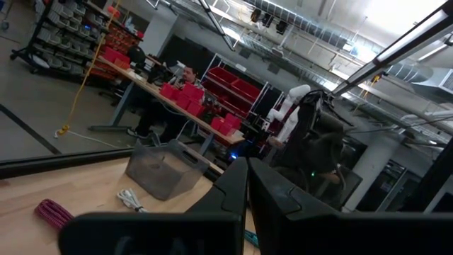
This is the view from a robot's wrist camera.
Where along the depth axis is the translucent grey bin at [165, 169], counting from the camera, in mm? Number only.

499

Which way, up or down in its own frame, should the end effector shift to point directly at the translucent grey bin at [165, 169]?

down

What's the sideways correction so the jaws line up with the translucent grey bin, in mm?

left 147

